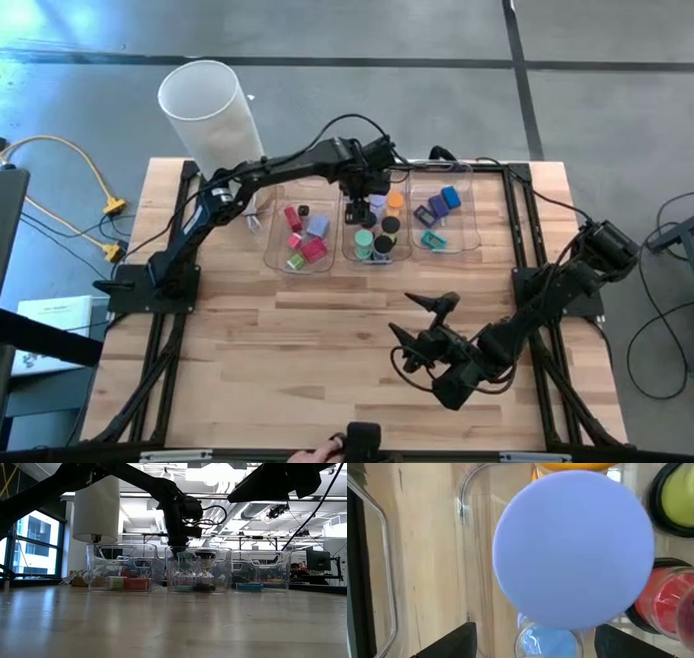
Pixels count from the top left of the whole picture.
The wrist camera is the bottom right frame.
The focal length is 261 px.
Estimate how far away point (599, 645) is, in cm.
10.3
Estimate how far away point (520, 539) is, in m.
0.069
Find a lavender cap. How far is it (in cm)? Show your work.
Position in the image: (573, 549)
Endpoints: (569, 471), (577, 628)
Apparent size = √((577 − 569)² + (628 − 471)²) = 157 px
Actual size ≈ 4.0 cm
Depth = focal length × actual size ÷ apparent size = 261 × 4.0 ÷ 157 = 6.6 cm
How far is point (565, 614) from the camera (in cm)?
6.9
